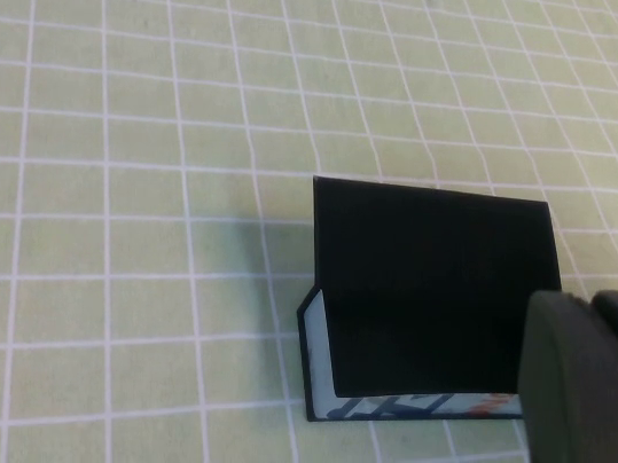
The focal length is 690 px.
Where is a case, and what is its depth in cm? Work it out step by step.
Location: (424, 296)
Endpoints: (415, 418), (440, 190)
Apparent size = sqrt((440 - 415)^2 + (418 - 190)^2) = 229 px
Actual size: about 13.7 cm
Depth = focal length * actual size / apparent size = 690 * 13.7 / 229 = 41.3 cm
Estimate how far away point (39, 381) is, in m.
0.360
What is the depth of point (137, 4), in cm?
53.8
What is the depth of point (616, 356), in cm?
7.7
